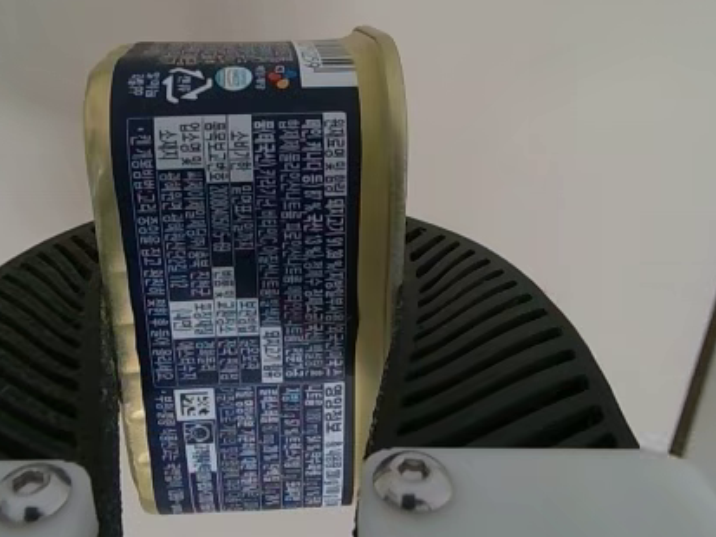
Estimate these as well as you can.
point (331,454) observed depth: 11.8 cm
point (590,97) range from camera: 23.9 cm
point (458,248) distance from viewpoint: 11.4 cm
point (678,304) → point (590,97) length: 9.6 cm
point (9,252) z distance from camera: 18.0 cm
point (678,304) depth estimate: 28.0 cm
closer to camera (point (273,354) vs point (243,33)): point (273,354)
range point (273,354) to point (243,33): 11.4 cm
